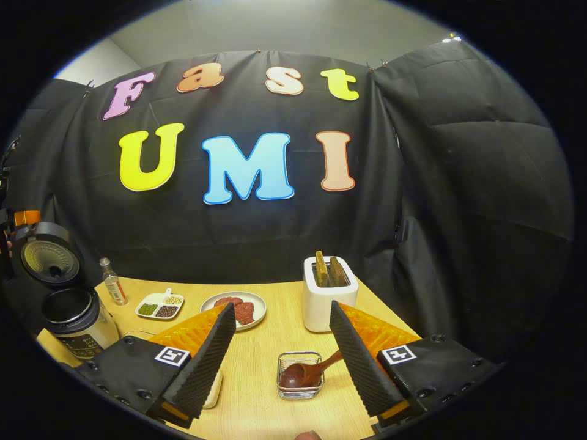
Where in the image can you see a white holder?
[328,298]

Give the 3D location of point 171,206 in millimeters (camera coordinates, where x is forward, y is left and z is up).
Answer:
(706, 505, 65)

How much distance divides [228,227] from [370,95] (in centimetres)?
115.4

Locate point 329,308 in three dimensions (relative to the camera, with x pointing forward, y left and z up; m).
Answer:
(0.405, -0.086, -0.230)

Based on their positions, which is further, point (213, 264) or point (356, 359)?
point (213, 264)

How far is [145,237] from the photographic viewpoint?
2.242 ft

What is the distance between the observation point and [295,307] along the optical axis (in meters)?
0.55

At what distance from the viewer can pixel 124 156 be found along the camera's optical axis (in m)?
0.61

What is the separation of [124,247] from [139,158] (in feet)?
1.55

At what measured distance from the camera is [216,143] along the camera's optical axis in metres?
0.73

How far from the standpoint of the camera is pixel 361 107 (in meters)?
0.89

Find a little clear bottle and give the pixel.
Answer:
(114,289)

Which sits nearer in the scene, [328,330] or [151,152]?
[328,330]

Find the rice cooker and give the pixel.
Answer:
(76,321)

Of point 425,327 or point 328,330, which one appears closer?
point 328,330

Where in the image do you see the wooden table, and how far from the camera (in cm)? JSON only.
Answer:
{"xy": [268, 360], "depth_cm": 32.7}

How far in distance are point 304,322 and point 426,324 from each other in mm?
667

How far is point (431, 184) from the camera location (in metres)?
0.71

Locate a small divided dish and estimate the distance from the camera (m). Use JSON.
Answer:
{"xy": [159, 305], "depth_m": 0.477}

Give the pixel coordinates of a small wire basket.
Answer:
(301,384)

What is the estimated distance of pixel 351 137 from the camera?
0.89 meters

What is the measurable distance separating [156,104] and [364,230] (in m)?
1.29

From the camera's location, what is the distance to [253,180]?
778 mm
